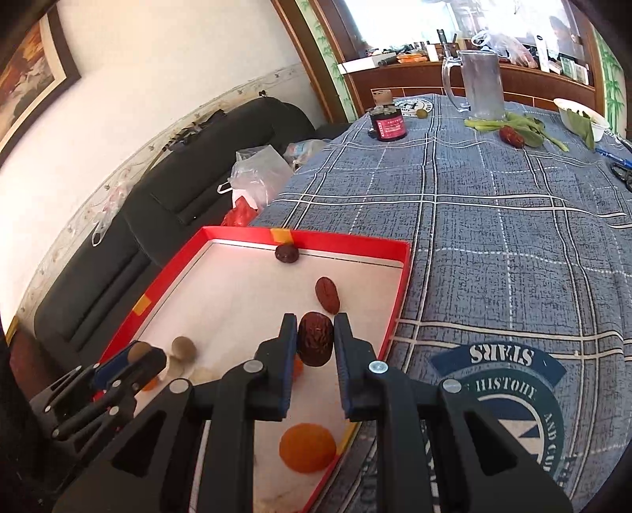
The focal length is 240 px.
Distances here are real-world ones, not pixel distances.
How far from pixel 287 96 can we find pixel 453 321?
5.247 ft

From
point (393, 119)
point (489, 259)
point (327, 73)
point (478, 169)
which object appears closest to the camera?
point (489, 259)

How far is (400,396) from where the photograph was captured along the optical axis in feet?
0.21

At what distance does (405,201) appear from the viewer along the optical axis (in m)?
0.25

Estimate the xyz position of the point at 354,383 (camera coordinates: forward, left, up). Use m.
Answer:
(0.073, -0.014, -0.041)

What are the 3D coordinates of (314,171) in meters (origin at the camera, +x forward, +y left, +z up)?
(0.363, -0.002, 0.140)

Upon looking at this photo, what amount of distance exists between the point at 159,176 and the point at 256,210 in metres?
0.51

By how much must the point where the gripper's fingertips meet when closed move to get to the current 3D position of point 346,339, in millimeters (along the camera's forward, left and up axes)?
(-33, -13, 4)

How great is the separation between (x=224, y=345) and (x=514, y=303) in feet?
0.77

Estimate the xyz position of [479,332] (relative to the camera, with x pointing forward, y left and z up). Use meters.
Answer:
(0.131, -0.112, -0.049)

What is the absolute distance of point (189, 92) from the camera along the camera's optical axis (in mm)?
925

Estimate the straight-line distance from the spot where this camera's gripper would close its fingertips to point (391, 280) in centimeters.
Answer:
8.3

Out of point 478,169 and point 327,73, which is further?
point 327,73

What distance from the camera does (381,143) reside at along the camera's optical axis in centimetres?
36.9

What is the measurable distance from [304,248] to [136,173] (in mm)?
1152

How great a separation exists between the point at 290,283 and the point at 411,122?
1.316 ft

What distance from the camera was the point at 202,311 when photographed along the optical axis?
0.23m

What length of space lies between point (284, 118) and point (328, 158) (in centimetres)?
94.1

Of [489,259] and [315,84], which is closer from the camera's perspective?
[489,259]

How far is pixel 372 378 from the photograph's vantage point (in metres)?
0.07

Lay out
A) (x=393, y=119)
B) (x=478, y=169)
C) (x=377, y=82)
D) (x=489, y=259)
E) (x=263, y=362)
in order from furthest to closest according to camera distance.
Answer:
(x=377, y=82) > (x=393, y=119) > (x=478, y=169) > (x=489, y=259) > (x=263, y=362)

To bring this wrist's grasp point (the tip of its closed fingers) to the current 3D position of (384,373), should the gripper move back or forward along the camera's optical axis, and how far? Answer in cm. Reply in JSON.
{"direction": "back", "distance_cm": 5.5}

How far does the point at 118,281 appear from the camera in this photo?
760mm

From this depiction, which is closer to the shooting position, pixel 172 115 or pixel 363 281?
pixel 363 281

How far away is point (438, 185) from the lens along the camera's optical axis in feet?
0.81

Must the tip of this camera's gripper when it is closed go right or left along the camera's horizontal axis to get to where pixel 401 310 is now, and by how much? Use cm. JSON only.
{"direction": "right", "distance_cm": 6.4}

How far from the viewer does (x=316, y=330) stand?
0.11 metres
